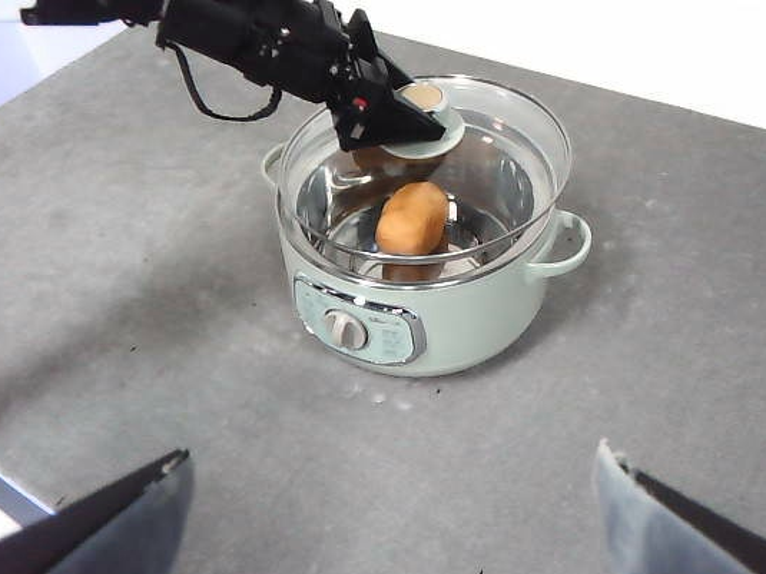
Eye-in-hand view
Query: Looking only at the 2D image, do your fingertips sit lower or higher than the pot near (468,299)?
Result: lower
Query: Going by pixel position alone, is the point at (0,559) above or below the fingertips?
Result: below
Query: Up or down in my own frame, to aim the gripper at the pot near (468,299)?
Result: down
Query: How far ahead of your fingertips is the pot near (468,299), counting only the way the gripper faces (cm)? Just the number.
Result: 36.9
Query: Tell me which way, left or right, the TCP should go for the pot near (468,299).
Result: right
